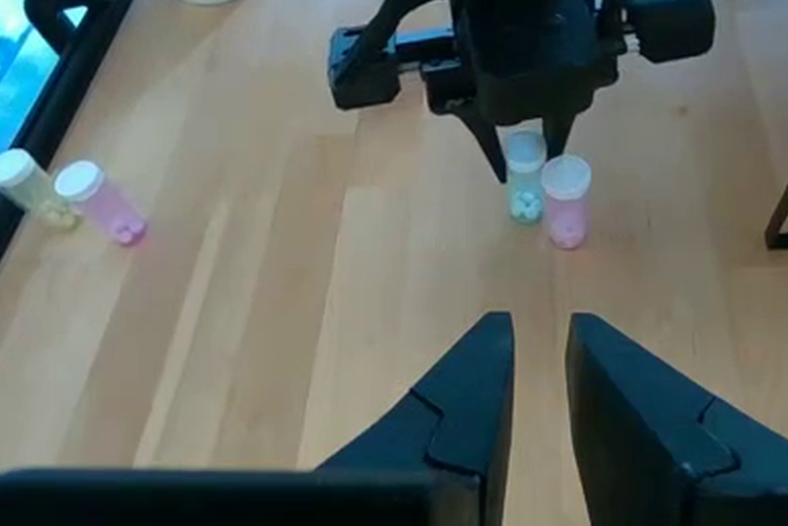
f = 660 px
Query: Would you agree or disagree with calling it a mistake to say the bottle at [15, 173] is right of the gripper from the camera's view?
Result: Agree
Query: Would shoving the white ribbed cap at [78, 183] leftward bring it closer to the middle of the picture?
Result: No
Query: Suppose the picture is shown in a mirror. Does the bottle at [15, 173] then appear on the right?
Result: Yes
